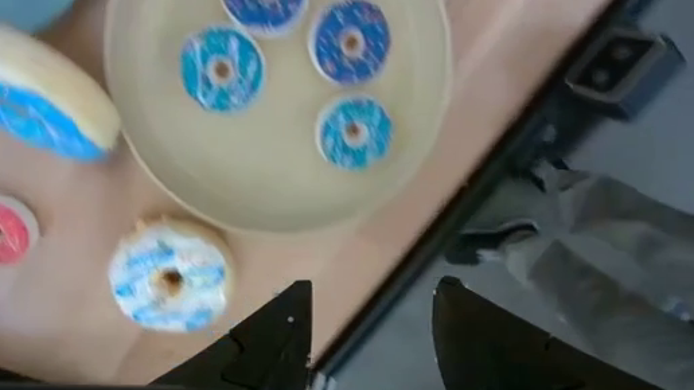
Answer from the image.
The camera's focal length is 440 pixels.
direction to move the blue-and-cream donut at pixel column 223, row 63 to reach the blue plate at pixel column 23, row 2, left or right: left
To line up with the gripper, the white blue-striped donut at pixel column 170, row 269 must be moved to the right in this image.
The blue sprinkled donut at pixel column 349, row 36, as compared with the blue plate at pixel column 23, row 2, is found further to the right in the image.
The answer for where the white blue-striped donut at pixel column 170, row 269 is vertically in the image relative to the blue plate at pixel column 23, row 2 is down.
